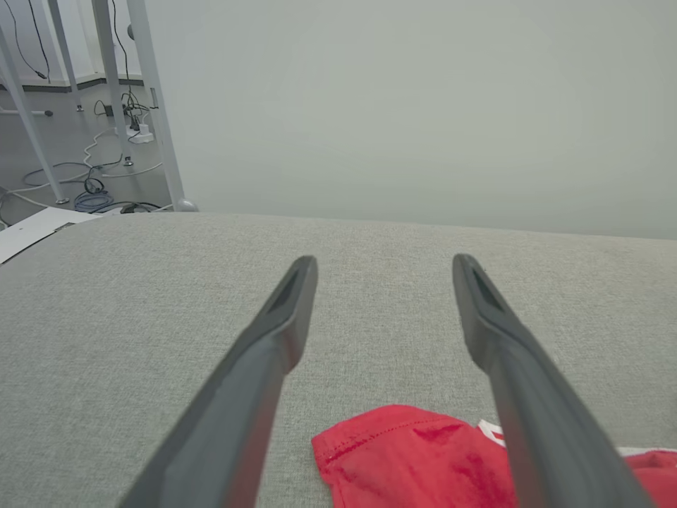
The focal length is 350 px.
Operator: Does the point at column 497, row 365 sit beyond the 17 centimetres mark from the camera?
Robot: nope
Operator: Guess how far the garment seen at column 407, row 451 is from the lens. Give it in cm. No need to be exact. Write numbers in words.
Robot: eighteen centimetres
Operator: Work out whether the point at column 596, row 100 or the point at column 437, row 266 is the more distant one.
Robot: the point at column 596, row 100
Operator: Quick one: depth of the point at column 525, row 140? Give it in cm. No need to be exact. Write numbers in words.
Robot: fifty-eight centimetres
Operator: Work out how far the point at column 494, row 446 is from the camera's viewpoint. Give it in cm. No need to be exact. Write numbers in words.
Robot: eighteen centimetres
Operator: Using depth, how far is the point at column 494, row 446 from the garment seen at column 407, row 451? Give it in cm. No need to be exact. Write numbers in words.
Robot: five centimetres
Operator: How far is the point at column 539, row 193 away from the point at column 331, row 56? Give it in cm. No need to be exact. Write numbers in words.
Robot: forty-six centimetres
